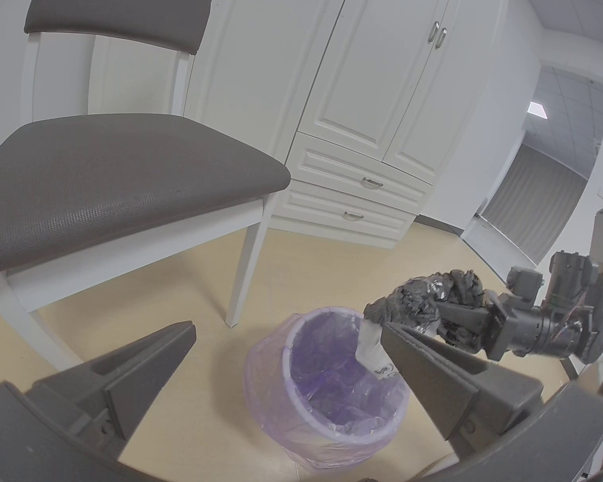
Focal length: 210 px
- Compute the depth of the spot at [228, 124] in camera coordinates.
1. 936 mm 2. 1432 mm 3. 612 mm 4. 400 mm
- 3. 612 mm
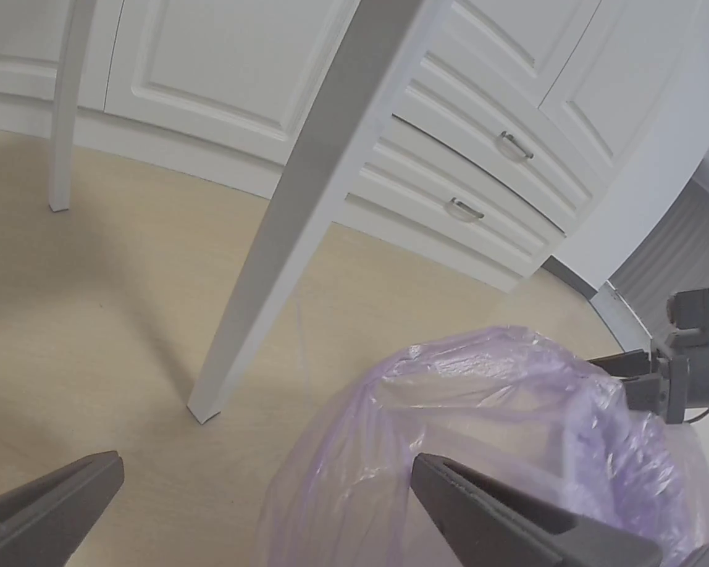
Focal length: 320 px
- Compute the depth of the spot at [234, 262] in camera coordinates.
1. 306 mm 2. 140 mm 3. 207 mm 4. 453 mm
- 4. 453 mm
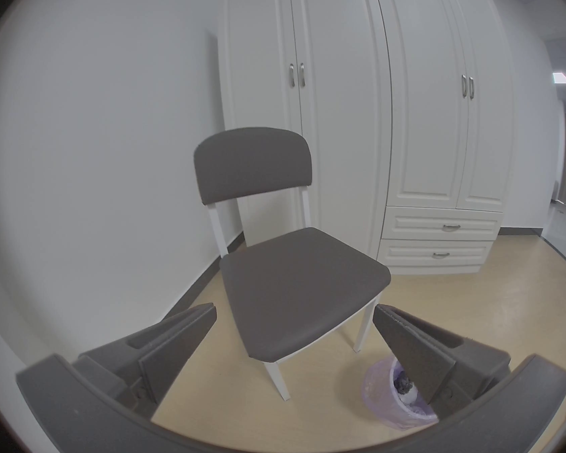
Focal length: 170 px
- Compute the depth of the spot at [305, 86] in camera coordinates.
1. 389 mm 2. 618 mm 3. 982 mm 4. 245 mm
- 2. 618 mm
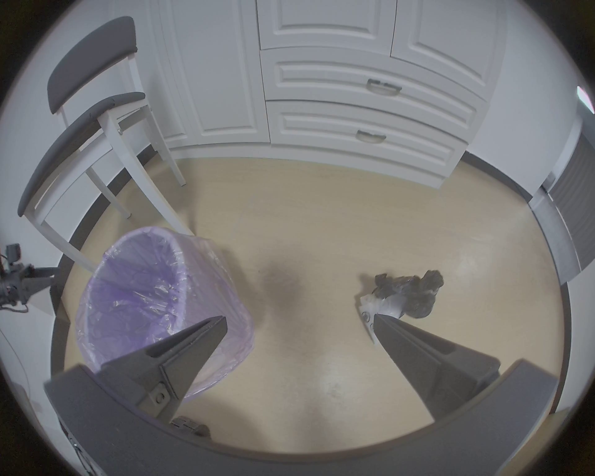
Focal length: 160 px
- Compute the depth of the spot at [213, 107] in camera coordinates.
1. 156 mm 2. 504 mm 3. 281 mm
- 2. 504 mm
